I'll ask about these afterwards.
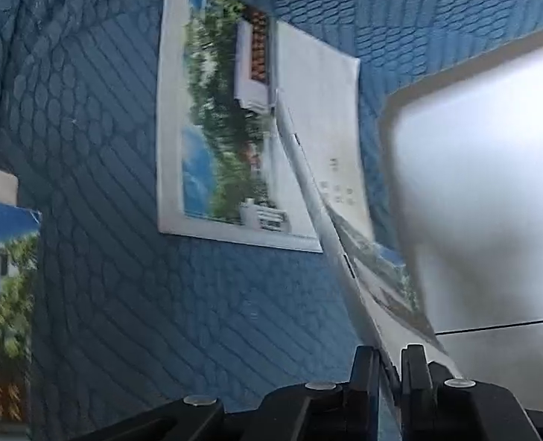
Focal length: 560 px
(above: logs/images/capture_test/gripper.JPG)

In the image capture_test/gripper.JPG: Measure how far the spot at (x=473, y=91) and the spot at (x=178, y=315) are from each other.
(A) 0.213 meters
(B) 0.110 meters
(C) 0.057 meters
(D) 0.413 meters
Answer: D
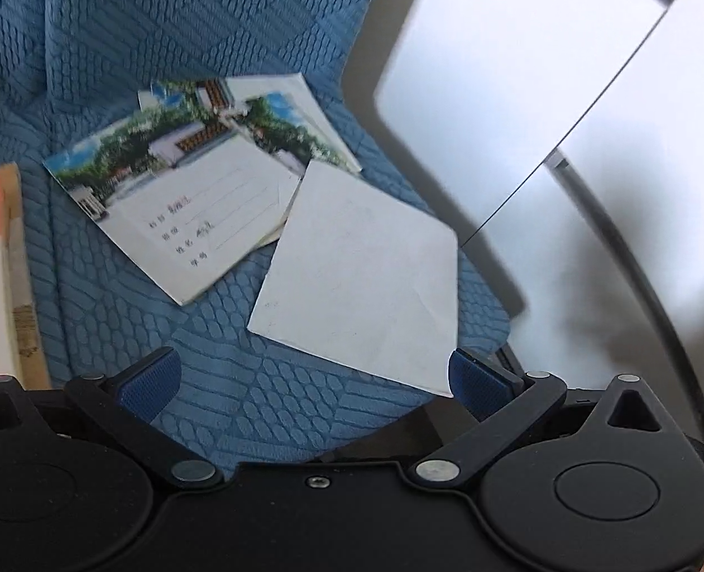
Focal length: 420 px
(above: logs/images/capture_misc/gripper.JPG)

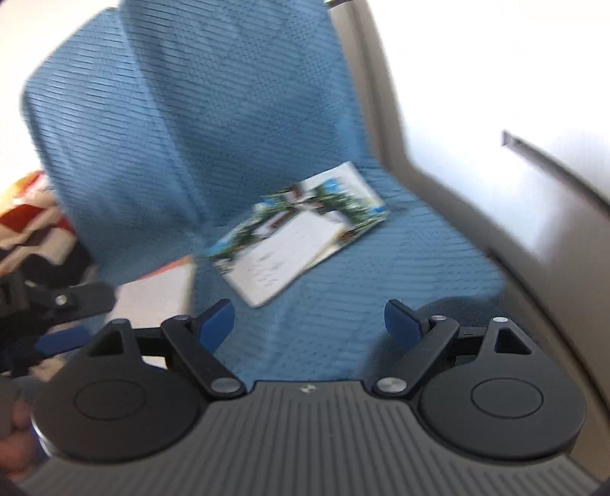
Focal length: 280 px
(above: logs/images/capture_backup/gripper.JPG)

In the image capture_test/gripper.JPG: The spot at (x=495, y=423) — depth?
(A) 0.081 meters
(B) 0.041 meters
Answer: A
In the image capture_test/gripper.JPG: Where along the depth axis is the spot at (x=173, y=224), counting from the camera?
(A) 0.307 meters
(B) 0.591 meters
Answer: A
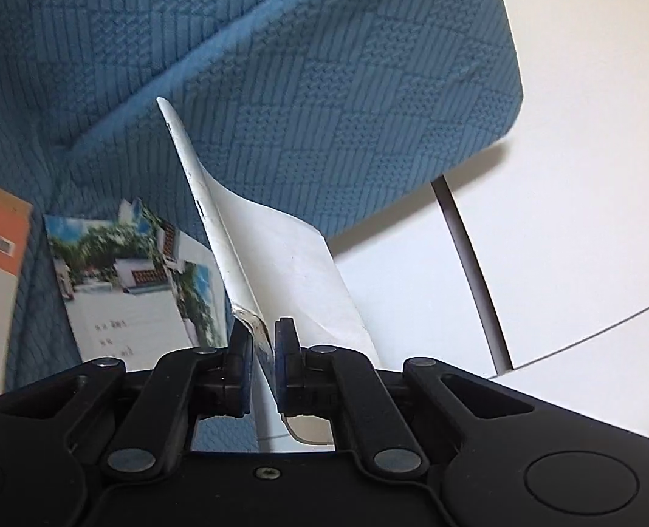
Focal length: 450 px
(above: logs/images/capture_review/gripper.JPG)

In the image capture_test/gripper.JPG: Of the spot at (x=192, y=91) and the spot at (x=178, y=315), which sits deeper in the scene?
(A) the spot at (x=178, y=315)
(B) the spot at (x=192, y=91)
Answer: B
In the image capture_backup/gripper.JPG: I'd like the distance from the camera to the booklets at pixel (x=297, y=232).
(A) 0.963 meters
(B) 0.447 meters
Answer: B
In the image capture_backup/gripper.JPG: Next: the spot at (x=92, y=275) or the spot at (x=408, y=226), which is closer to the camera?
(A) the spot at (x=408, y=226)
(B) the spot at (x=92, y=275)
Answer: A
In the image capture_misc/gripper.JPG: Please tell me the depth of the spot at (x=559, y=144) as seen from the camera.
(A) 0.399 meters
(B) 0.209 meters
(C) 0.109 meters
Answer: A
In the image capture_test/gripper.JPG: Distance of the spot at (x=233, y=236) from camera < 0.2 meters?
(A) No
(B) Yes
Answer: A
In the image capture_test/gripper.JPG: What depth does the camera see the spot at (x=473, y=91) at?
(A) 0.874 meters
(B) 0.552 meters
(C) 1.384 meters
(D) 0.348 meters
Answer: B
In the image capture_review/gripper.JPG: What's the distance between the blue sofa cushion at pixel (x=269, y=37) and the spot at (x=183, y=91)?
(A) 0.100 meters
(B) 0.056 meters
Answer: A
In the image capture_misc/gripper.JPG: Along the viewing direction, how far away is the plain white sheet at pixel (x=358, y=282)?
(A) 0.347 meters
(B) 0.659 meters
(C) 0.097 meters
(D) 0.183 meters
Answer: A
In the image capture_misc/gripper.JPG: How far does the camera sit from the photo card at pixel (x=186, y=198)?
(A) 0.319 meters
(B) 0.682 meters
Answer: A
